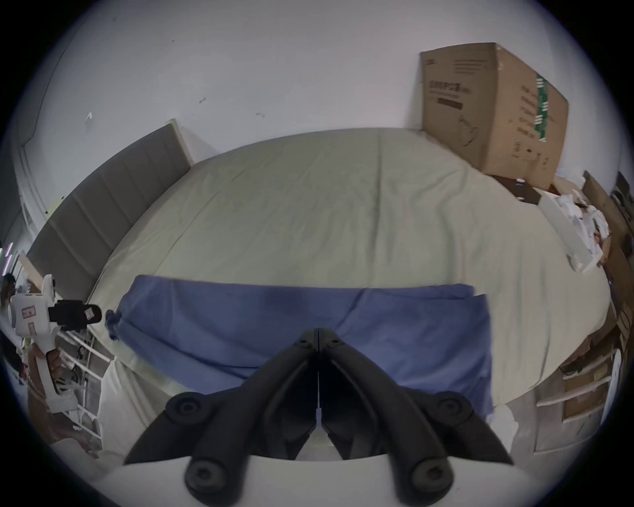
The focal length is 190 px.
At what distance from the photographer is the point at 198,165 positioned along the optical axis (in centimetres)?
95.5

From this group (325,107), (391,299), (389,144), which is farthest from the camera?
(325,107)

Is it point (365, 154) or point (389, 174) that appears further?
point (365, 154)

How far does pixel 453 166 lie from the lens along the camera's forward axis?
18.52 inches

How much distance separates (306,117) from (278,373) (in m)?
1.140

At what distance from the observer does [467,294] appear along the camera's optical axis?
198 millimetres

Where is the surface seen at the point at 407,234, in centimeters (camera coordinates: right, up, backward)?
(15.7, 3.3, -29.9)

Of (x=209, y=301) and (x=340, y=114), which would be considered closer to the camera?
(x=209, y=301)

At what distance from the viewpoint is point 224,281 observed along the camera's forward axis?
0.957 feet

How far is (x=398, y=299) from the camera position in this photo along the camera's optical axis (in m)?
0.215

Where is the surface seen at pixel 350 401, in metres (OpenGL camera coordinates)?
(0.014, -0.061, -0.061)

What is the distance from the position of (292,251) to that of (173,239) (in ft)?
1.187

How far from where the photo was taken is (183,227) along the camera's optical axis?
43.9 cm

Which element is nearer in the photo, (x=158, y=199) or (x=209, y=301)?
(x=209, y=301)

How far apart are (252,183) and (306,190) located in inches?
7.92

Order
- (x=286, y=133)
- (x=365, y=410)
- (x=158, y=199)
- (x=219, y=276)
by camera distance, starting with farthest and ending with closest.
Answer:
(x=286, y=133), (x=158, y=199), (x=219, y=276), (x=365, y=410)

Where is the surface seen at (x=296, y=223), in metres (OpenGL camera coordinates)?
(-0.039, 0.060, -0.361)

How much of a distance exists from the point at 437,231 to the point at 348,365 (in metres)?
0.316

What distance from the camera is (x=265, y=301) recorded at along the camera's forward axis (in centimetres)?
25.5

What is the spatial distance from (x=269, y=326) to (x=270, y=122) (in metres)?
1.097

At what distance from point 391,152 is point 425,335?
61.3 cm

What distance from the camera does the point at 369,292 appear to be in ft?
0.779

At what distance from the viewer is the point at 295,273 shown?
0.281 m
